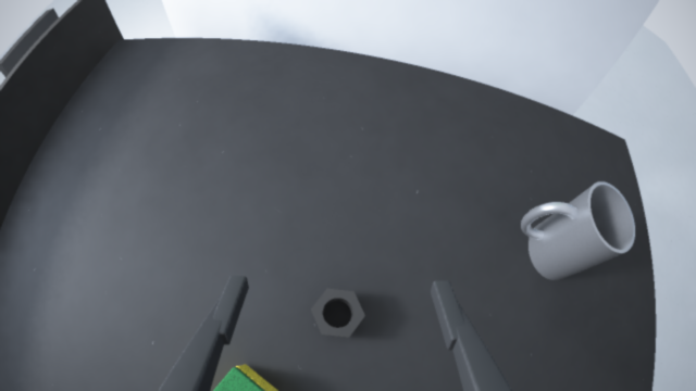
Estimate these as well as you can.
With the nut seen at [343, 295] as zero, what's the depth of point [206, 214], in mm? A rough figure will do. 45 mm.
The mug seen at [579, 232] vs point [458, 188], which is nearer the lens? The mug seen at [579, 232].
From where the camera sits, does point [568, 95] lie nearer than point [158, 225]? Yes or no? No.
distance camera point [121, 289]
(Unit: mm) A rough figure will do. 246 mm.
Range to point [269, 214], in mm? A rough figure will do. 294 mm.
